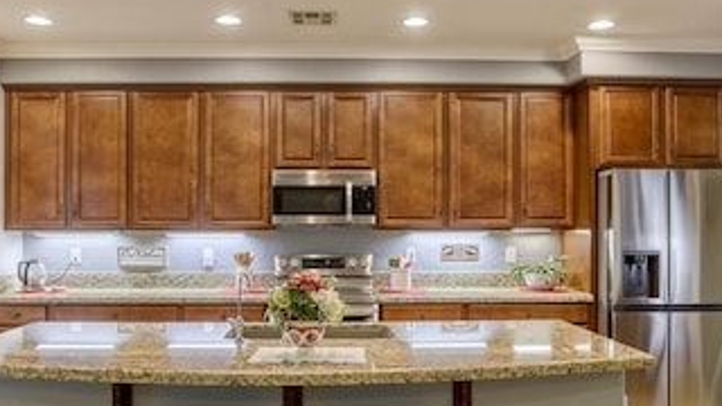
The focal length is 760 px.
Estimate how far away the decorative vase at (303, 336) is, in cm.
297.4
